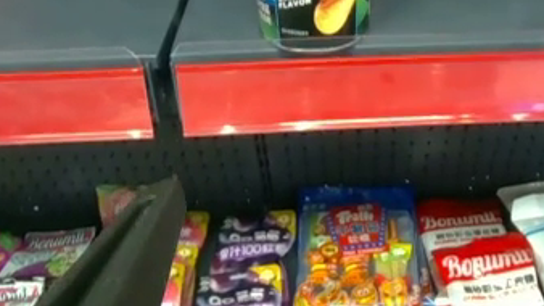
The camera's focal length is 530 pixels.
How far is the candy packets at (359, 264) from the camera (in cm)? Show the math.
True span ≈ 15.2 cm
Edges: (298, 263), (417, 265)
Span in pixels = √((417 − 298)² + (265 − 263)²) = 119 px
Distance = focal length × true span ÷ span in pixels = 530 × 15.2 ÷ 119 = 67.7 cm
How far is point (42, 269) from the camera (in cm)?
70.2
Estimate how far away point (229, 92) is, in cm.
30.0
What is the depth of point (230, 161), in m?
0.730
